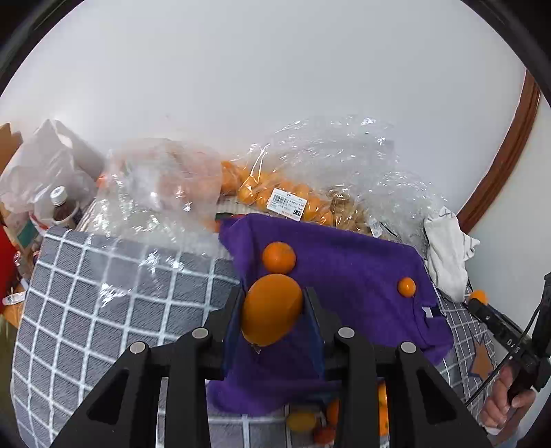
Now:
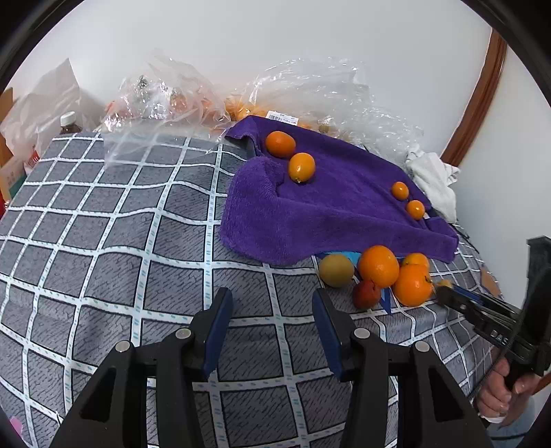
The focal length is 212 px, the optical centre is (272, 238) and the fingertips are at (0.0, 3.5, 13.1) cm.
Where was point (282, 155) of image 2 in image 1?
[281, 271]
